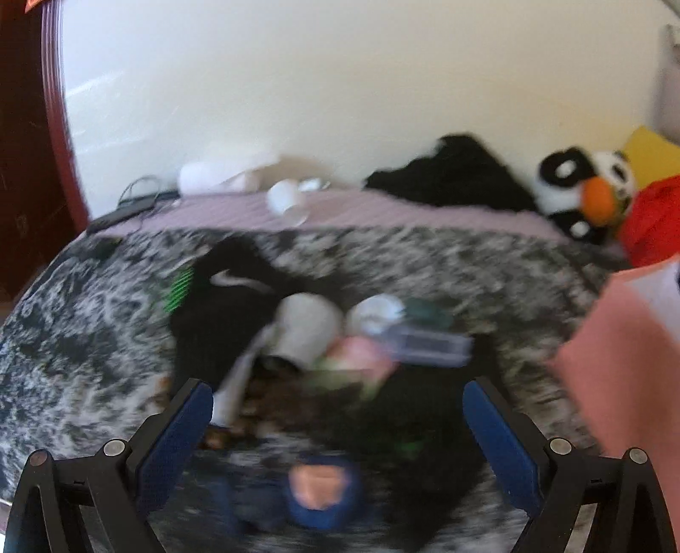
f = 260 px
checking depth order, pixel (x=413, y=535) or pixel (x=556, y=80) nearer the camera? pixel (x=413, y=535)
Estimate the distance from the camera to pixel (x=213, y=145). about 0.573 meters
Quick one: depth of pixel (x=576, y=221)? about 0.463 meters
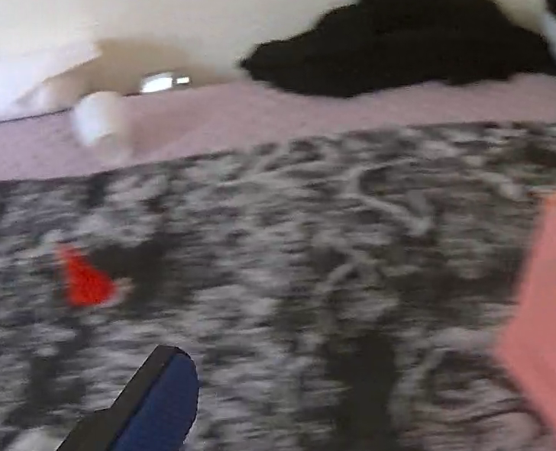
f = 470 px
checking depth order, pixel (x=141, y=153) or pixel (x=274, y=59) nearer the camera? pixel (x=141, y=153)
Estimate the distance from the camera to pixel (x=459, y=331). about 0.329 meters
Quick one: depth of pixel (x=275, y=426)? about 0.298 meters
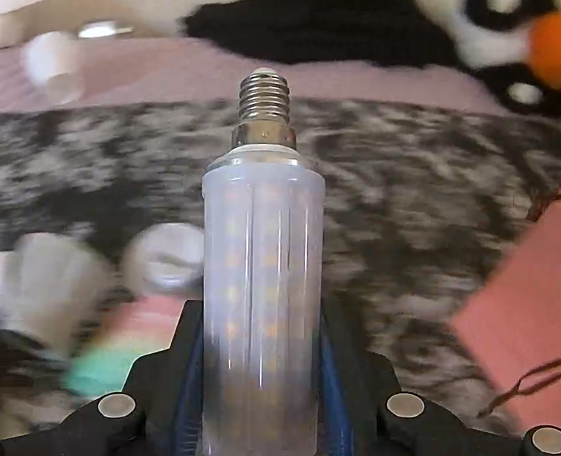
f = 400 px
checking depth order, pixel (x=217, y=146) or pixel (x=277, y=376) nearer the camera? pixel (x=277, y=376)
Estimate the distance from the camera to pixel (x=0, y=398). about 0.212 meters
Quick one: depth of pixel (x=505, y=308)? about 0.261 meters
